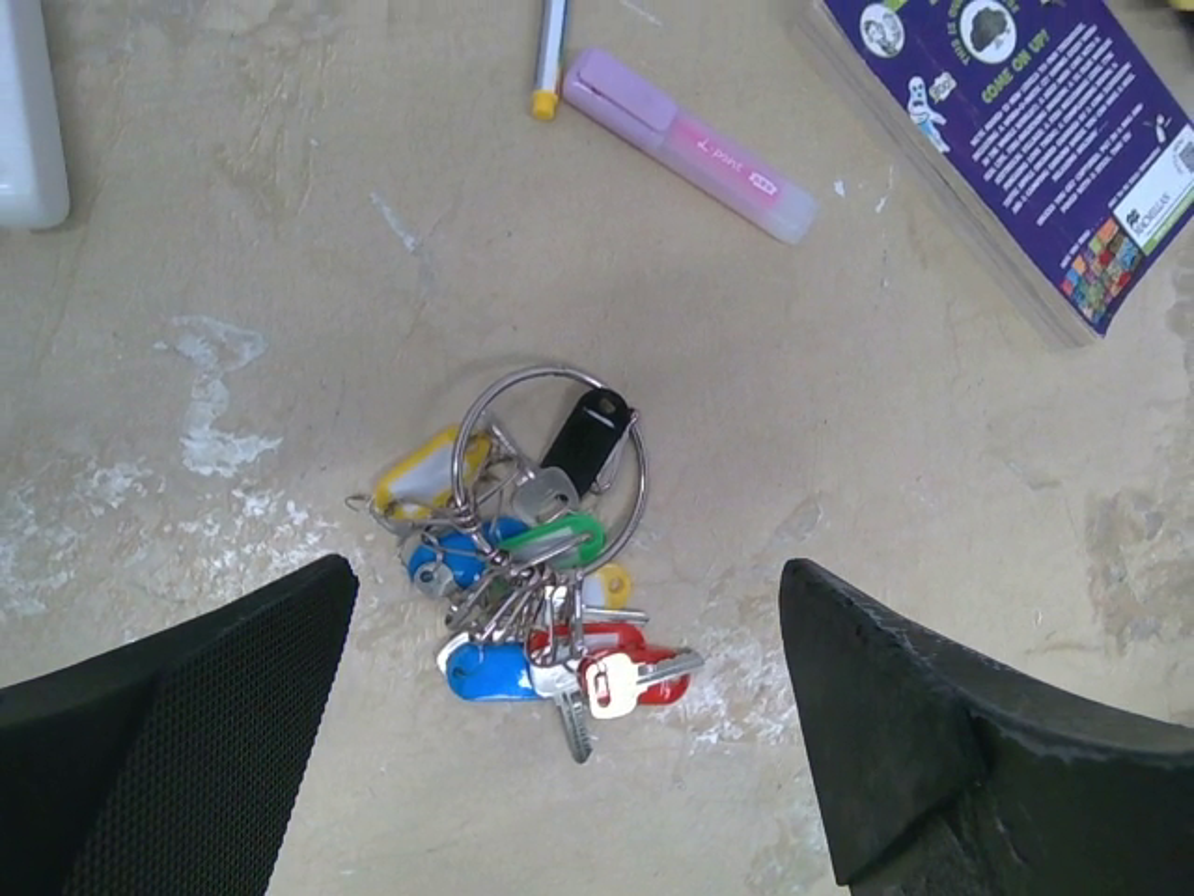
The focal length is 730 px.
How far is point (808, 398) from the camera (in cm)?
32.2
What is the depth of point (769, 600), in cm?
31.5
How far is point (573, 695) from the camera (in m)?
0.291
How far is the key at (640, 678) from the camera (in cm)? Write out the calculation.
True span: about 5.1 cm
Opposite edges: (587, 692), (703, 663)
Apparent span = sqrt((703 - 587)^2 + (692 - 663)^2) = 120 px
Distance = focal length * true span / apparent span = 730 * 5.1 / 120 = 31.0 cm
